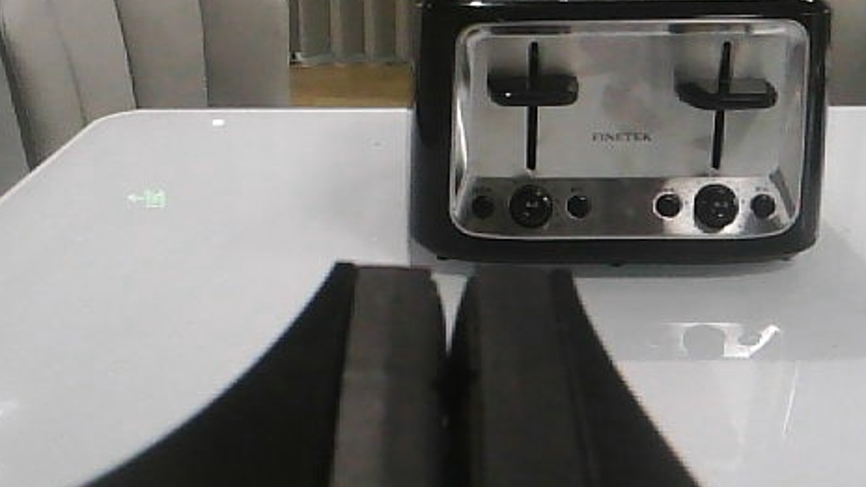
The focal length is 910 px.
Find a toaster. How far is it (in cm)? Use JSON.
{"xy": [620, 109], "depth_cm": 56.1}
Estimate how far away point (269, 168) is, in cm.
77.3
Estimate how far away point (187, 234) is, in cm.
65.0
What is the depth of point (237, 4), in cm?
162.7
